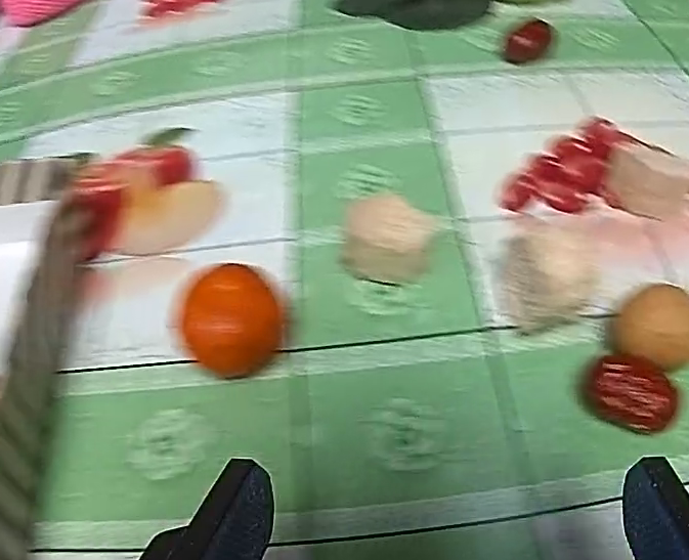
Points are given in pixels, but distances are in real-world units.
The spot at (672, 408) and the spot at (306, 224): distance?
13.6 centimeters
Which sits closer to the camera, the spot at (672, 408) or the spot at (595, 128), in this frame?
the spot at (672, 408)
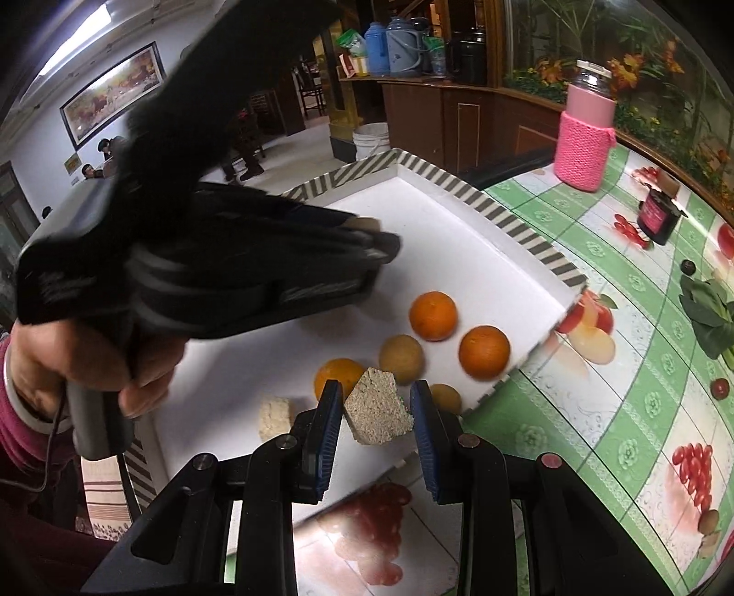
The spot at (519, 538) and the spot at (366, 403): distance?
12.0 centimeters
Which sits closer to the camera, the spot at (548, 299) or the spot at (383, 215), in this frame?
the spot at (548, 299)
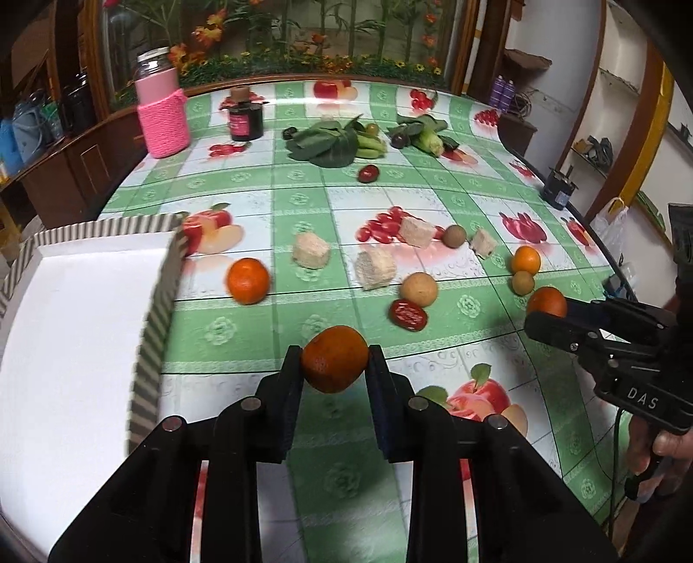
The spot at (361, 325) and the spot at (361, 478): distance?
10.3 centimeters
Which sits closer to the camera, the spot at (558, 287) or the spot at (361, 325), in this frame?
the spot at (361, 325)
